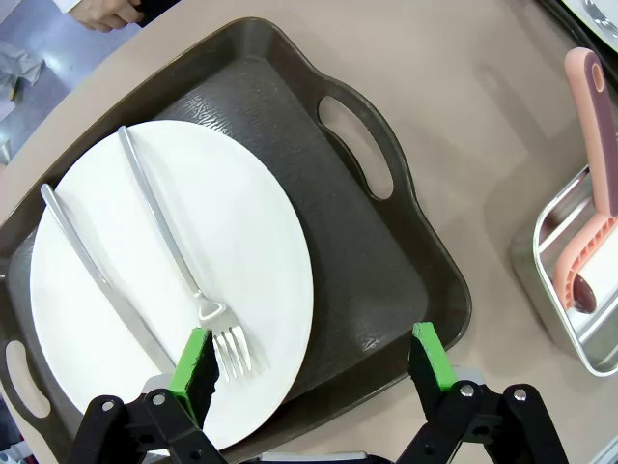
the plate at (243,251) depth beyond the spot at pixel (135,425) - 146 millimetres.
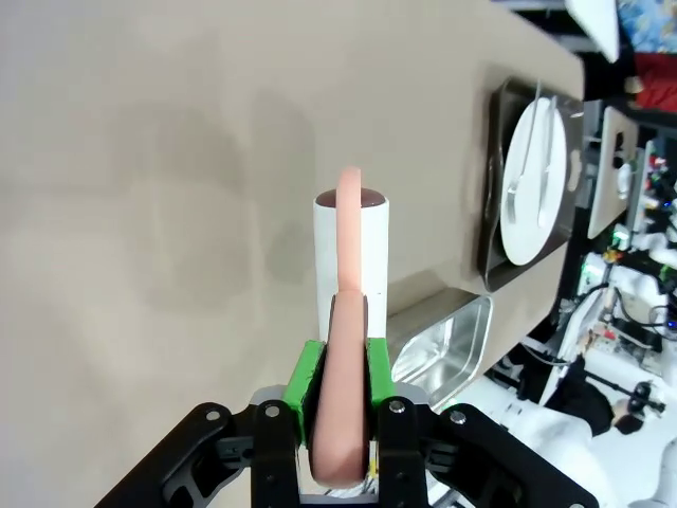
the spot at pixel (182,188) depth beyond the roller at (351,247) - 42 millimetres.
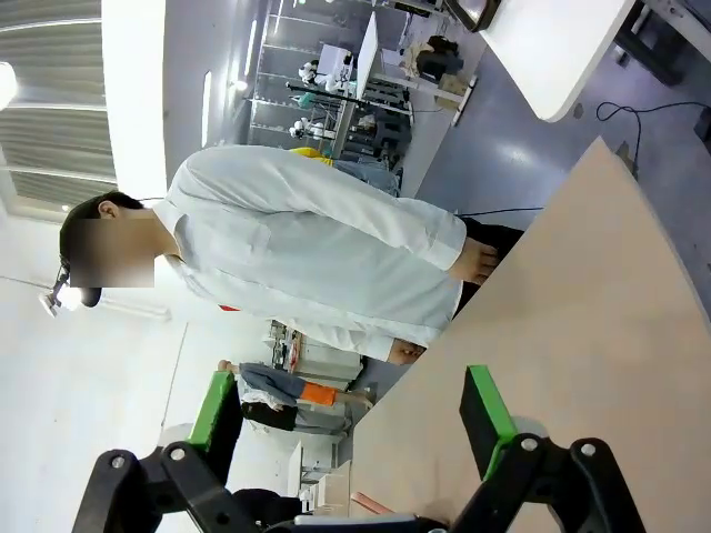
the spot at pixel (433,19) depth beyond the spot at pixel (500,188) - 1769 millimetres.
